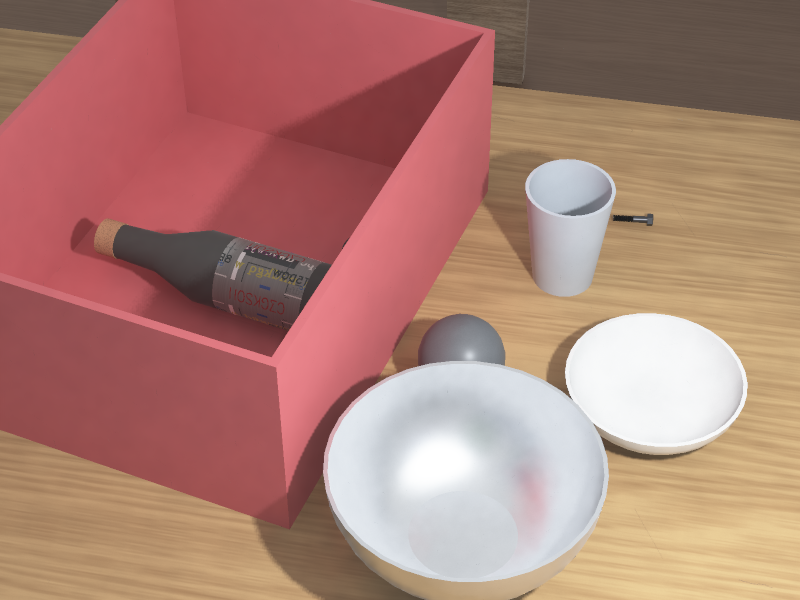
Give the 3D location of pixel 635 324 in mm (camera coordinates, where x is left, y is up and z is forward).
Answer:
(-183, -19, 1281)

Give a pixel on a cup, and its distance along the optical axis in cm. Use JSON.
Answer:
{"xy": [563, 236], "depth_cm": 129.1}

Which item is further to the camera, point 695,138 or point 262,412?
point 695,138

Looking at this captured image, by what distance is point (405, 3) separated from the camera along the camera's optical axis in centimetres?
321.9

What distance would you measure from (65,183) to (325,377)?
321 millimetres

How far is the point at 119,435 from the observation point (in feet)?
3.90

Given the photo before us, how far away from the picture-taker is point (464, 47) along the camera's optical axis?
4.389ft

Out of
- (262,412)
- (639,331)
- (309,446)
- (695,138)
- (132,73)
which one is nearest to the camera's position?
(262,412)

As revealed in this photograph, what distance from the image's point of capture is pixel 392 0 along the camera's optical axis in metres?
3.23

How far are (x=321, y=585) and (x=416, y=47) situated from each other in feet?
1.52

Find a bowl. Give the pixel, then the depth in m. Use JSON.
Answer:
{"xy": [465, 480], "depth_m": 1.204}

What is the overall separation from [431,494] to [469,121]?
31.4cm

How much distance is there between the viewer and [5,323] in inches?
45.31

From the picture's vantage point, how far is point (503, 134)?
1.50 metres

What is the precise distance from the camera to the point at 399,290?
1.27 metres

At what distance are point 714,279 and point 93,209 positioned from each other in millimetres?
524

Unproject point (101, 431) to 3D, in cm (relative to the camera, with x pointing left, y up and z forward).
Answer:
(21.6, -9.5, 119.4)

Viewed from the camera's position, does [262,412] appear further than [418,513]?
No

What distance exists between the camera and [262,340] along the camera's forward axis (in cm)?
131.0
